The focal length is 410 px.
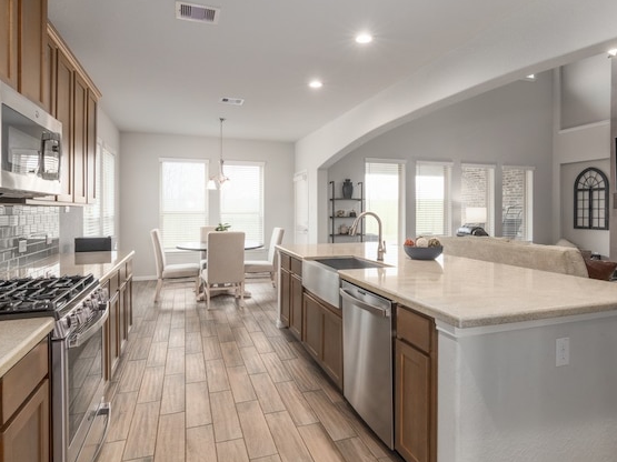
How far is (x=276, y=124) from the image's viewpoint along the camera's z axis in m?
6.50

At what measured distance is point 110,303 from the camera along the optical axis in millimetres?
2835

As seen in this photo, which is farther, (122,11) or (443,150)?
(443,150)

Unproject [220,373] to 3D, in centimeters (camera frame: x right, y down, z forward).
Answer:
(-68, 111, 319)

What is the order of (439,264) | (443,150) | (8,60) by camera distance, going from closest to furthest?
1. (8,60)
2. (439,264)
3. (443,150)

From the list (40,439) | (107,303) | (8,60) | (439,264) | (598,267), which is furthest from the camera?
(598,267)

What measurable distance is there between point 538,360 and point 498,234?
7293 mm

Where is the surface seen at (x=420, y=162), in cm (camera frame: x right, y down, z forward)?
(214, -130, 767)

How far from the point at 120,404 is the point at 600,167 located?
878 centimetres

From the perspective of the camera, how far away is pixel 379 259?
122 inches

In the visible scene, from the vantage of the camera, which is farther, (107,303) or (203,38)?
(203,38)

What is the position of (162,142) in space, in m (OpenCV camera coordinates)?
(-2.60, -1.58, 7.41)

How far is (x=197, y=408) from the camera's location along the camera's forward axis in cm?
264

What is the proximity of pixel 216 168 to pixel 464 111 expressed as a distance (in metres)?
4.94

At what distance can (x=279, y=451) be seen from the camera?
2139mm

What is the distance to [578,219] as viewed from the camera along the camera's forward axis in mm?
8189

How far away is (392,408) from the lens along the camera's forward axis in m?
1.96

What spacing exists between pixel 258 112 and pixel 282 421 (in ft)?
14.3

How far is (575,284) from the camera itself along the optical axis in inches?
79.8

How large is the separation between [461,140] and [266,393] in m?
6.75

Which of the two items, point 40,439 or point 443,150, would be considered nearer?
point 40,439

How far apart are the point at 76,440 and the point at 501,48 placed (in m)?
3.55

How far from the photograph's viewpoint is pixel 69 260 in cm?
336
